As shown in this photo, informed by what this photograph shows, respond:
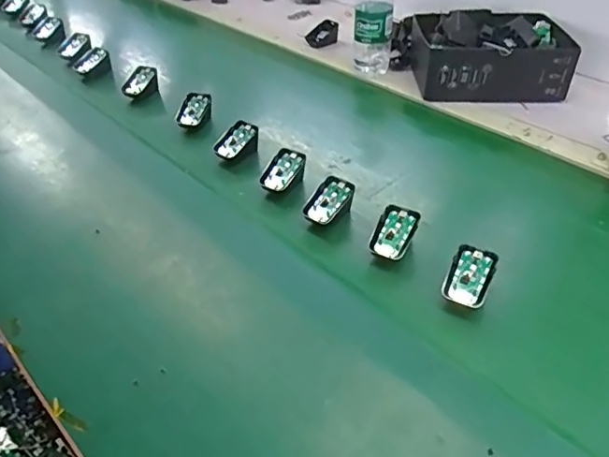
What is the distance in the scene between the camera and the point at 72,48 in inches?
41.18

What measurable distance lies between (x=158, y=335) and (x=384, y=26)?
66.2cm

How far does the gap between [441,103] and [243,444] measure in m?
0.661

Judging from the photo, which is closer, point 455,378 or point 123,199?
point 455,378

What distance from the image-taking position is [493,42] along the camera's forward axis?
890mm

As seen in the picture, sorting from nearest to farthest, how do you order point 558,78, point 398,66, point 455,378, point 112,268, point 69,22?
1. point 455,378
2. point 112,268
3. point 558,78
4. point 398,66
5. point 69,22

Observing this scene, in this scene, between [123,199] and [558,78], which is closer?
[123,199]

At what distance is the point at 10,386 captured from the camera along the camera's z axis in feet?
2.102

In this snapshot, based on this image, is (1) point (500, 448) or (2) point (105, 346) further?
(2) point (105, 346)

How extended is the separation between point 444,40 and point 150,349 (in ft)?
2.254

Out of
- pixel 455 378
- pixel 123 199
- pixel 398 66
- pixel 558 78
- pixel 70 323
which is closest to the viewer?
pixel 455 378

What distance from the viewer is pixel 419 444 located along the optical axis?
436 mm

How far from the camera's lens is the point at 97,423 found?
0.470m

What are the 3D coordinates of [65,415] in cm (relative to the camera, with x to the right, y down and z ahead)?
(-21.9, 17.1, 47.6)

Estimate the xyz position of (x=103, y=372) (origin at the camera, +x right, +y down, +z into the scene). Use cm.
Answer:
(-19.4, 13.9, 50.1)

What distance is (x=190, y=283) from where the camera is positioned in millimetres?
581

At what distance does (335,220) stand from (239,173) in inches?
6.86

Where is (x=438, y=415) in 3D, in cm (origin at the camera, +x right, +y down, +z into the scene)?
(11.8, 16.4, 45.6)

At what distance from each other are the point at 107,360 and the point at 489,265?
0.404 metres

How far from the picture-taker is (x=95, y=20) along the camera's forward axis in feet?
5.643

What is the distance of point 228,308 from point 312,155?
1.010 ft

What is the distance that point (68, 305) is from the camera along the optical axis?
1.913 feet

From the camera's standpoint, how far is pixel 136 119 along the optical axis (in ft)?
3.125
